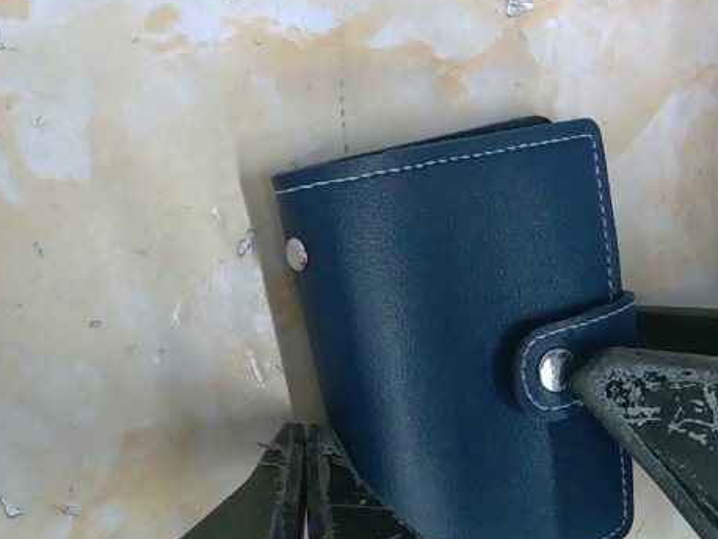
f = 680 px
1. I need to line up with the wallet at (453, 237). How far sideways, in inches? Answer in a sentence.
Taken left-right from the claw, the wallet at (453, 237) is located 1.2in to the right.
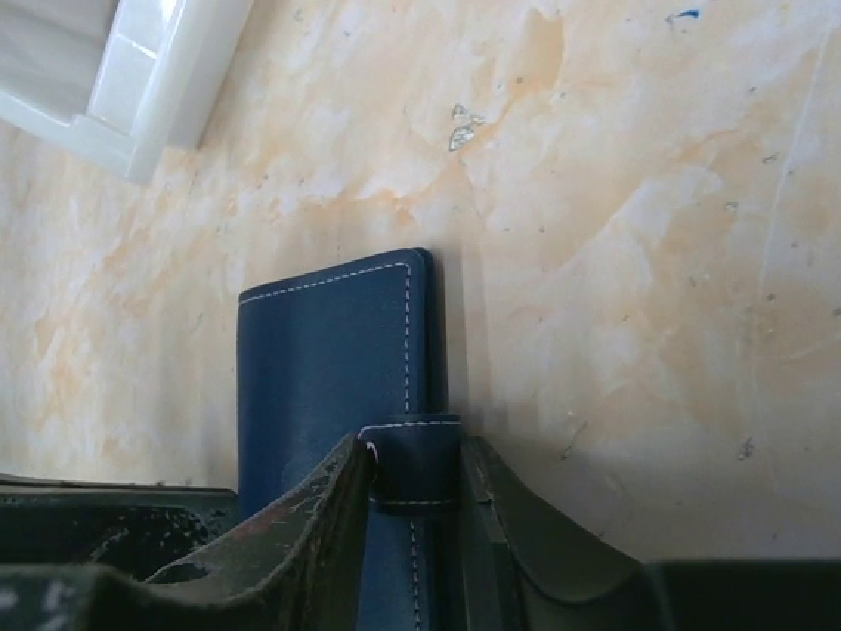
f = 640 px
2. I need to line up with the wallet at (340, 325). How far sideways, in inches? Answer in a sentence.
Taken left-right from the claw, the wallet at (340, 325) is located 0.8in to the left.
